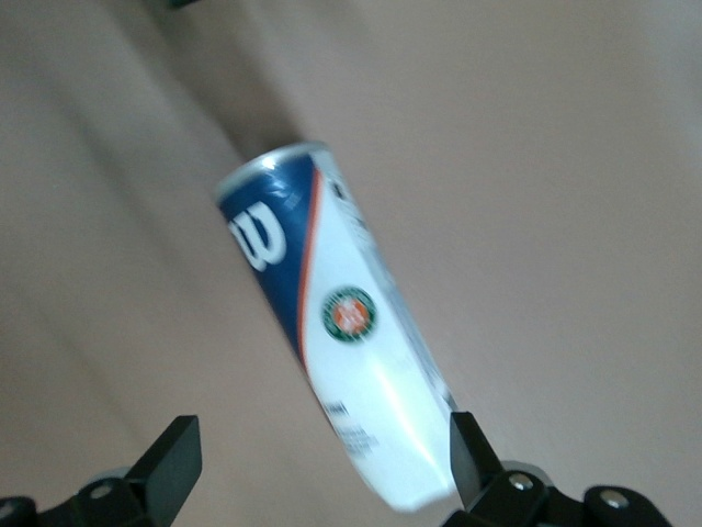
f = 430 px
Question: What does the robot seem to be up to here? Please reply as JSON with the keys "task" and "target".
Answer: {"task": "possibly picking up or putting down an object", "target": "blue and white can"}

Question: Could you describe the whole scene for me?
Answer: A blue and white cylindrical can with a large white W, a thin red stripe and a round green and orange emblem lies at an angle on a plain beige surface. Two black gripper jaws reach in from the bottom corners, and the picture is a little blurry.

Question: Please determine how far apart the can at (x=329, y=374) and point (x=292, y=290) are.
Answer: 49 millimetres

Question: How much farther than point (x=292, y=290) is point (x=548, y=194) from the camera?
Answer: Around 93 millimetres deeper.

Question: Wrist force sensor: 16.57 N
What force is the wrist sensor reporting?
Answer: The wrist sensor is reporting 16.57 N.

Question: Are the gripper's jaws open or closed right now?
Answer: The gripper is open, with a wide gap between its two black jaws.

